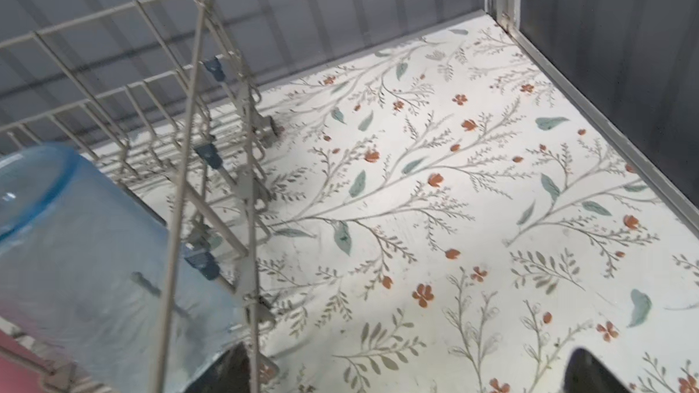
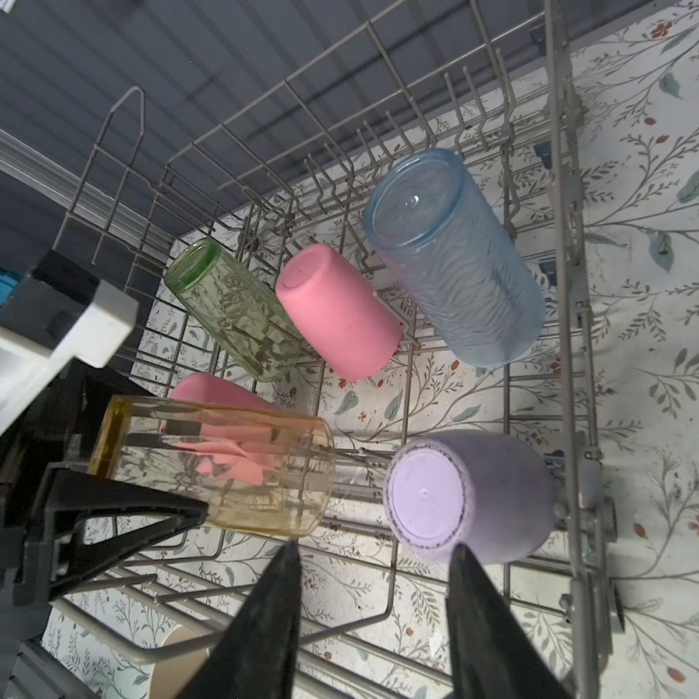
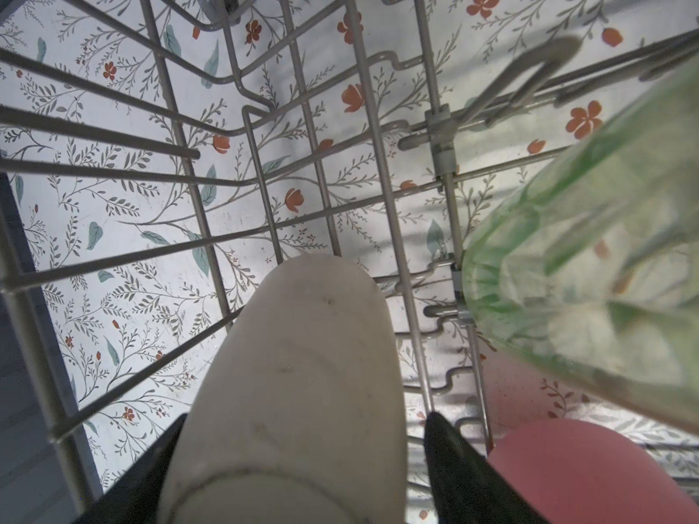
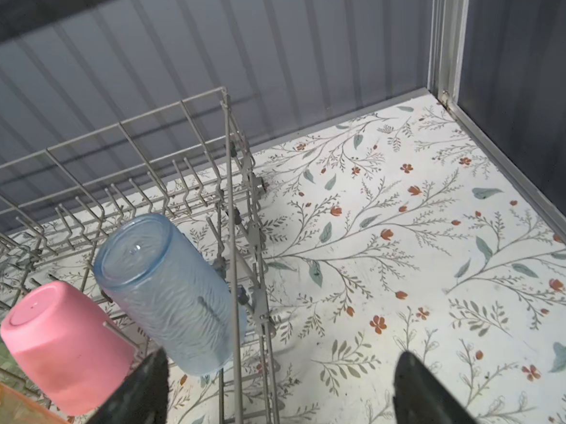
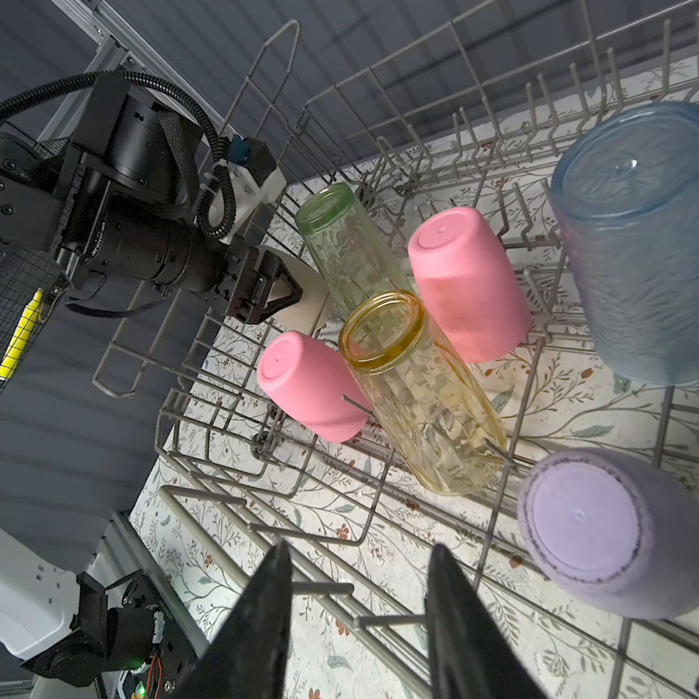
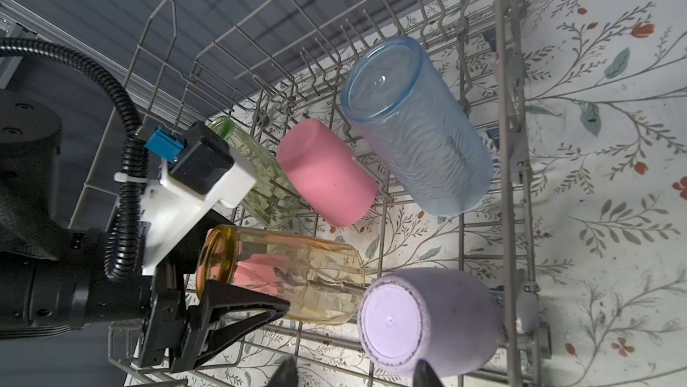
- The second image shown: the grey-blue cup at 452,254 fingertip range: 6 in
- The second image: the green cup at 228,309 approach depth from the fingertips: 11 in
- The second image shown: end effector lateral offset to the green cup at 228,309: left by 5 in
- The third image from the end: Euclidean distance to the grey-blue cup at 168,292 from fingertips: 7 in
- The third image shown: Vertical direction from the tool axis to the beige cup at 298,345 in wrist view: up
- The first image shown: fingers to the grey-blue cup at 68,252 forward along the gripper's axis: 3 in
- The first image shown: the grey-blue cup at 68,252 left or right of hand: left
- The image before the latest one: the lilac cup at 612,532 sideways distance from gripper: right by 4 in
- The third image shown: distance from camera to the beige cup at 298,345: 3 in
